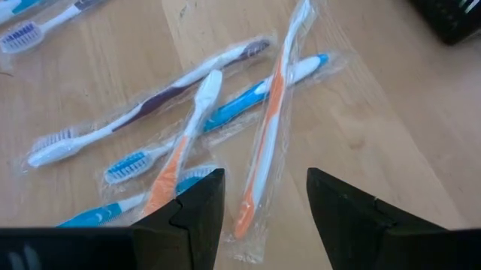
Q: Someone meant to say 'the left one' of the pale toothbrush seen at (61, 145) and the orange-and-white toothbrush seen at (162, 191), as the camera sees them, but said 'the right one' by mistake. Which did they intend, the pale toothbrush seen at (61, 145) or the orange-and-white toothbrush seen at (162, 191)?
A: The pale toothbrush
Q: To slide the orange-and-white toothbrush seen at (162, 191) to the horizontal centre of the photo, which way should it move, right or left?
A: Right
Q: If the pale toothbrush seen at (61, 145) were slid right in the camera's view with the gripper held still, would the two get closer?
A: Yes
